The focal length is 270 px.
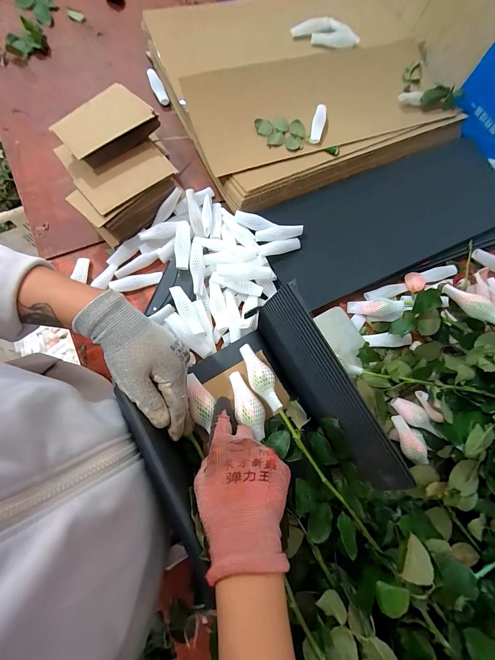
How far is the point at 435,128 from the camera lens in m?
0.603

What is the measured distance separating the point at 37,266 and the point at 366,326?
0.482 meters

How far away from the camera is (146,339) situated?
0.880 feet

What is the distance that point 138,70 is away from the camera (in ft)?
2.112

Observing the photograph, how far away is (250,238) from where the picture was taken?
0.492 meters

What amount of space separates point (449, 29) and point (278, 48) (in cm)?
39.6

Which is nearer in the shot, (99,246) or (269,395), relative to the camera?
(269,395)

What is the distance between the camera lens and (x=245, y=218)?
494 millimetres

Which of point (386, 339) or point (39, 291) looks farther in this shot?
point (386, 339)

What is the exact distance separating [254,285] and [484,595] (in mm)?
518

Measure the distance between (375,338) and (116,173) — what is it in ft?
1.729

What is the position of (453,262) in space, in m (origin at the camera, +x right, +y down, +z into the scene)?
(0.406, -0.133, 0.541)

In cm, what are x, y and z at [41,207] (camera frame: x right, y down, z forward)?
(-39.1, -23.3, 52.1)

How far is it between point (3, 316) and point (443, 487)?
0.565m

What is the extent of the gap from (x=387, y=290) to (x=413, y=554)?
396 millimetres

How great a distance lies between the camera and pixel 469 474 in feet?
1.333

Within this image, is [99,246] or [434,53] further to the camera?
[434,53]

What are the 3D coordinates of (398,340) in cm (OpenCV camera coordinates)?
(26.0, 1.9, 47.3)

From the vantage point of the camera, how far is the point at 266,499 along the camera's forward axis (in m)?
0.237

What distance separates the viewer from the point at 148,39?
622mm

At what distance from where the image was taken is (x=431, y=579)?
0.809 feet

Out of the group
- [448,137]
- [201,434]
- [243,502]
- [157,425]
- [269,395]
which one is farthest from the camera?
[448,137]

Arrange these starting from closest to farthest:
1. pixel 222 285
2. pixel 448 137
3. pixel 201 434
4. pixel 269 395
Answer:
pixel 269 395, pixel 201 434, pixel 222 285, pixel 448 137
